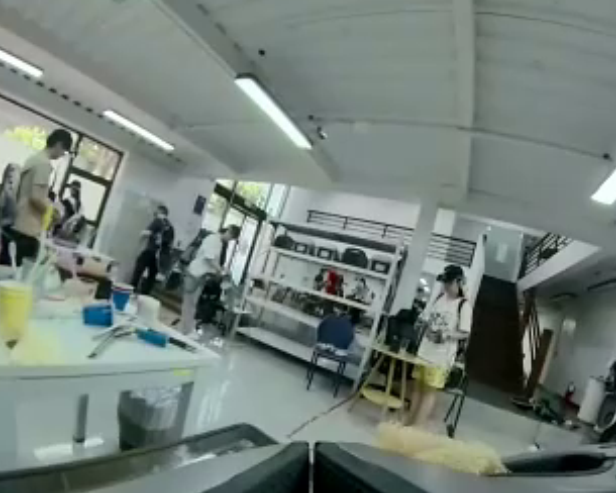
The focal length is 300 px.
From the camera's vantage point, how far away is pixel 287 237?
432.1 centimetres

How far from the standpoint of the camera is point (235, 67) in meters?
2.55

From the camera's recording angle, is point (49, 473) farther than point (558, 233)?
No

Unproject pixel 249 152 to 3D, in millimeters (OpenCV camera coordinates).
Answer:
(-925, -1511, 4802)

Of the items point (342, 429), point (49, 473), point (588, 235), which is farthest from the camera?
point (588, 235)

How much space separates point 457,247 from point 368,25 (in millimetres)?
4330

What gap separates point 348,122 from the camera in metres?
2.93

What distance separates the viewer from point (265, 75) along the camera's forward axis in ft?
9.46

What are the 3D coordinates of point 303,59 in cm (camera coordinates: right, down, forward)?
(-3.4, -163.7, 251.0)

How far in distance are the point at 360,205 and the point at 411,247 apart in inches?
59.92

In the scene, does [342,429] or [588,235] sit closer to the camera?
[342,429]

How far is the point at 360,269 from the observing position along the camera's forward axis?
3.74 m

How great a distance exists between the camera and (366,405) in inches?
111.33

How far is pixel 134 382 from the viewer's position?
0.59 meters

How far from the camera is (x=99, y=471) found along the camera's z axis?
0.35 meters

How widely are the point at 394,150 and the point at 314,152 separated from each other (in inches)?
42.07

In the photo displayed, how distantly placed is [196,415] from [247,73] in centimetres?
252.7

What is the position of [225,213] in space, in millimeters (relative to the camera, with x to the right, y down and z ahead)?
(-1422, -593, 5193)

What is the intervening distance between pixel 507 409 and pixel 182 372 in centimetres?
398.6

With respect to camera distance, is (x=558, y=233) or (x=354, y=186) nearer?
(x=558, y=233)

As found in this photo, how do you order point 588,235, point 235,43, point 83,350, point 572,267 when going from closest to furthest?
1. point 83,350
2. point 235,43
3. point 588,235
4. point 572,267

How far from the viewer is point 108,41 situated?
257.7 cm

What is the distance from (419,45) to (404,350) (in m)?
2.42
